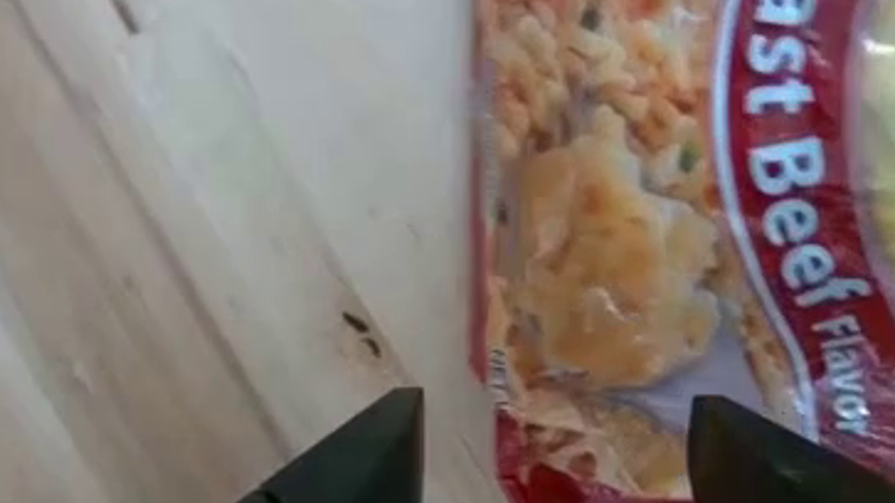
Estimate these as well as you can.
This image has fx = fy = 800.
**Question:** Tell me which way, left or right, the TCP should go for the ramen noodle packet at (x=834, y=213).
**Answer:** Right

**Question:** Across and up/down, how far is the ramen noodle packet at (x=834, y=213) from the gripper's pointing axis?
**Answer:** Right 36 mm, then up 28 mm

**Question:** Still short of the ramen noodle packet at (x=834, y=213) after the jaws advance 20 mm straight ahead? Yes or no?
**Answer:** No

